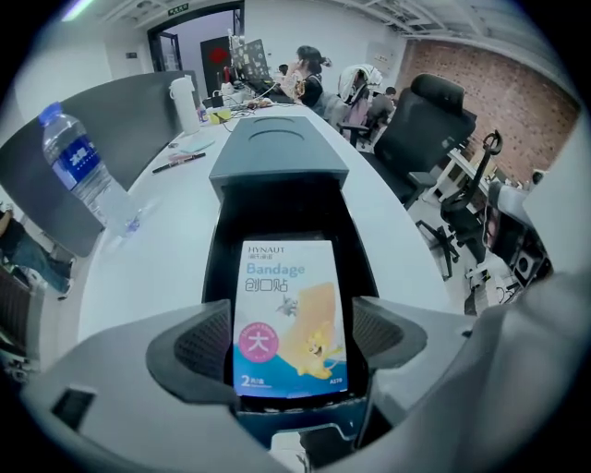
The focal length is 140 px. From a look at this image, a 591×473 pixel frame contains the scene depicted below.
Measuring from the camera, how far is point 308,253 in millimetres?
128

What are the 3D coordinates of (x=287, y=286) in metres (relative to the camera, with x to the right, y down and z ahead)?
(-0.006, 0.044, 0.112)

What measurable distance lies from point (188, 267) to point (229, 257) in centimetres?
6.6

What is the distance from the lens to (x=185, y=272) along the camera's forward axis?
0.448 feet

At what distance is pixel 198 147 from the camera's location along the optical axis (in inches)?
11.66

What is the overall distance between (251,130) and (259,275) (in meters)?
0.225

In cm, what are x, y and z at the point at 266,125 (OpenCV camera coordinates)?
(-5.0, -19.7, 21.0)

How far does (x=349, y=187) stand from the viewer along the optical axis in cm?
23.1

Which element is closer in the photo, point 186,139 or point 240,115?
point 186,139

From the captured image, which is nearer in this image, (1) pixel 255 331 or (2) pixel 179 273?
(1) pixel 255 331

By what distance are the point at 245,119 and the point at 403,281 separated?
0.395 meters

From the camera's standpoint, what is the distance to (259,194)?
0.151 meters

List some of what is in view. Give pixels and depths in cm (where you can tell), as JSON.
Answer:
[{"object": "black box", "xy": [217, 269], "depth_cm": 10.4}, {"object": "tabletop", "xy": [138, 276]}]

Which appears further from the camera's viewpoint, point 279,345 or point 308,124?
point 308,124

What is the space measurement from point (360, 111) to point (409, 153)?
0.806m

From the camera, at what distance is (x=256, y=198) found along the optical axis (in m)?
0.154

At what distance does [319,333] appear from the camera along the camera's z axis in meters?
0.094

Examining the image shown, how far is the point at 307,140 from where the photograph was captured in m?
0.178
